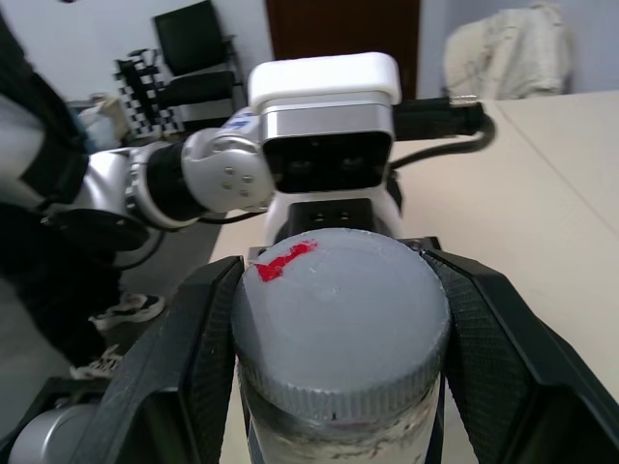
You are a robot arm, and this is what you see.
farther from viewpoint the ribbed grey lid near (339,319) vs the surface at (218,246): The surface at (218,246).
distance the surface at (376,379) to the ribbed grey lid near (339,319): 1.3 centimetres.
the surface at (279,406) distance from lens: 7.4 centimetres.
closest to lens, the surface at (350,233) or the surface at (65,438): The surface at (350,233).
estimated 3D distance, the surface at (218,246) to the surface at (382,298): 34.2 centimetres.
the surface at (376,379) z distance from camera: 6.8 centimetres.
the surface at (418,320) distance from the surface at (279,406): 3.2 centimetres.
